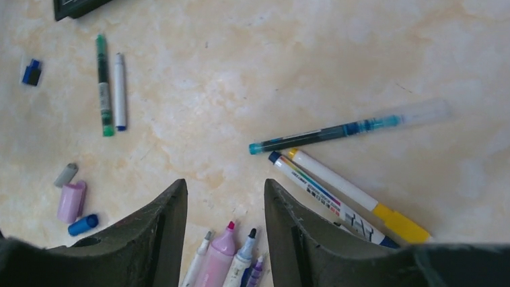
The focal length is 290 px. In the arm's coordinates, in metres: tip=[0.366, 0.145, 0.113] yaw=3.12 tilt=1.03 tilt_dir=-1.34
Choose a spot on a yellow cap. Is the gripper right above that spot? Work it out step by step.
Yellow cap: at (399, 224)
Going straight down, the gripper lands at: (274, 181)
Gap right in the image ≈ 0.089 m
Gap up in the image ≈ -0.027 m
Image right, in the arm's axes = (cos(yaw), sin(yaw)) = (cos(3.12), sin(3.12)) = (-1.000, 0.022)
Image up, in the arm's axes = (-sin(yaw), cos(yaw)) = (-0.022, -1.000)
Move = gap right · image right + gap up · image up = 0.089 · (-1.000, 0.022) + (-0.027) · (-0.022, -1.000) = (-0.088, 0.029) m
Goal = tip + move = (0.366, 0.145) + (-0.088, 0.029) = (0.278, 0.174) m
Distance to move = √((-0.088)² + 0.029²) = 0.093 m
Lined up (within 0.02 m)? 0.093 ≥ 0.02, so no
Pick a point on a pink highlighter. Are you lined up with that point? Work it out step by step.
Pink highlighter: at (221, 253)
Going straight down, the gripper lands at: (274, 181)
Gap right in the image ≈ -0.044 m
Gap up in the image ≈ -0.059 m
Image right, in the arm's axes = (cos(yaw), sin(yaw)) = (cos(3.12), sin(3.12)) = (-1.000, 0.022)
Image up, in the arm's axes = (-sin(yaw), cos(yaw)) = (-0.022, -1.000)
Move = gap right · image right + gap up · image up = -0.044 · (-1.000, 0.022) + (-0.059) · (-0.022, -1.000) = (0.045, 0.058) m
Goal = tip + move = (0.366, 0.145) + (0.045, 0.058) = (0.411, 0.203) m
Distance to move = √(0.045² + 0.058²) = 0.073 m
Lined up (within 0.02 m)? 0.073 ≥ 0.02, so no
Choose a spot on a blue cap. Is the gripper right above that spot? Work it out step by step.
Blue cap: at (274, 155)
Going straight down, the gripper lands at: (274, 181)
Gap right in the image ≈ 0.003 m
Gap up in the image ≈ 0.021 m
Image right, in the arm's axes = (cos(yaw), sin(yaw)) = (cos(3.12), sin(3.12)) = (-1.000, 0.022)
Image up, in the arm's axes = (-sin(yaw), cos(yaw)) = (-0.022, -1.000)
Move = gap right · image right + gap up · image up = 0.003 · (-1.000, 0.022) + 0.021 · (-0.022, -1.000) = (-0.003, -0.021) m
Goal = tip + move = (0.366, 0.145) + (-0.003, -0.021) = (0.363, 0.124) m
Distance to move = √((-0.003)² + (-0.021)²) = 0.021 m
Lined up (within 0.02 m)? 0.021 ≥ 0.02, so no
